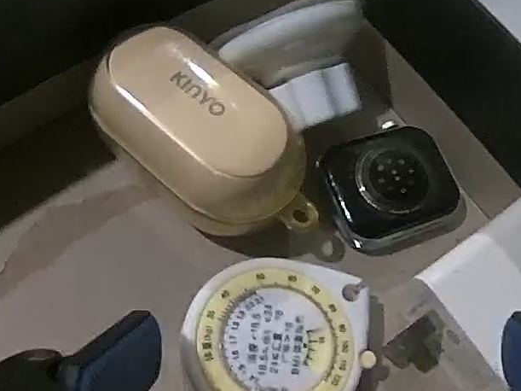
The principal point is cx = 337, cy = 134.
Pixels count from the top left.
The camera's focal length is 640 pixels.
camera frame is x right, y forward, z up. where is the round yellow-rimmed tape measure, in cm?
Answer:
[-1.5, 17.2, -4.7]
